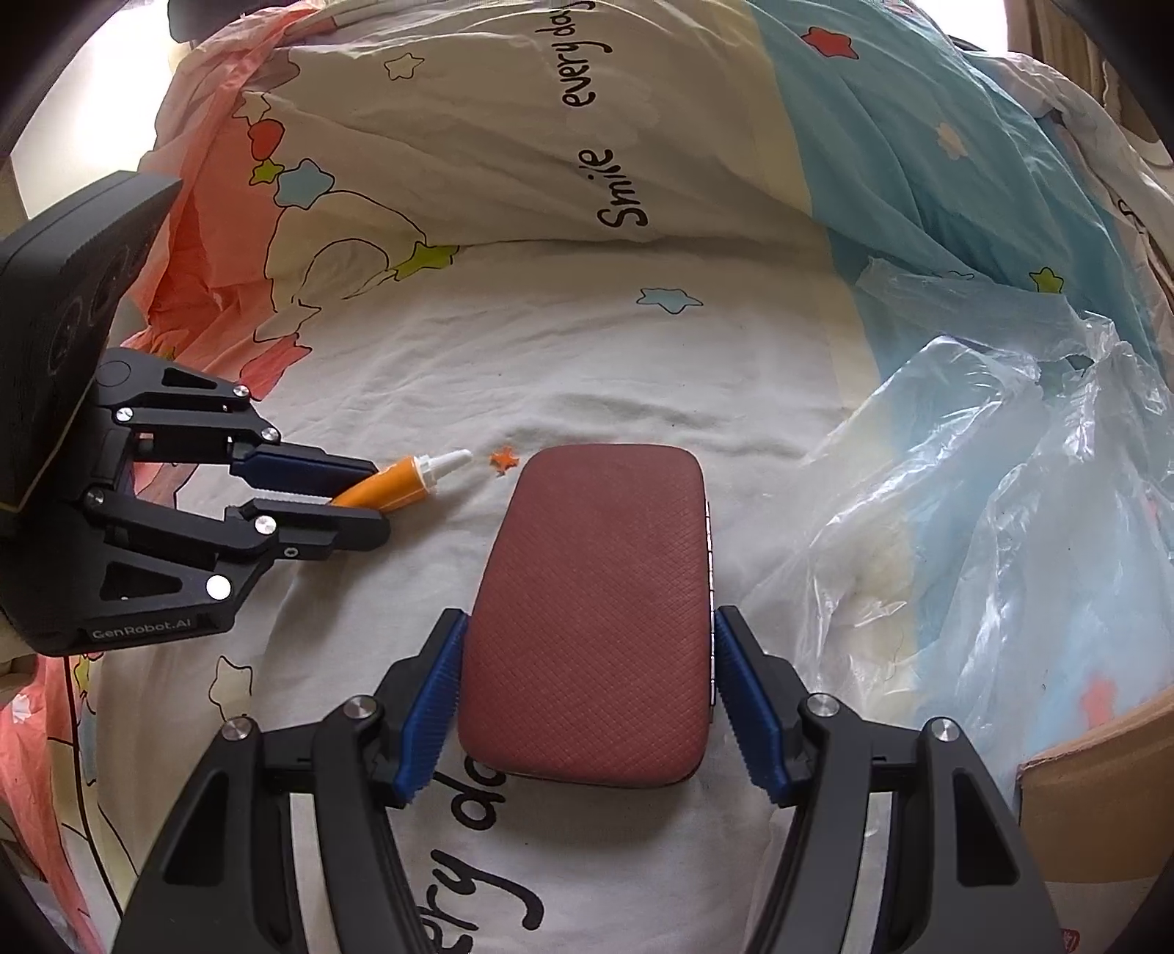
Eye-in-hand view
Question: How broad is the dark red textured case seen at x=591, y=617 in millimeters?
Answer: 61 mm

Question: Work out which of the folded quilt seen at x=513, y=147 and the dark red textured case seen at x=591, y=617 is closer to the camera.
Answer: the dark red textured case

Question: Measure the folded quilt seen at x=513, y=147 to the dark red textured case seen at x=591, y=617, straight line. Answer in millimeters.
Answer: 285 mm

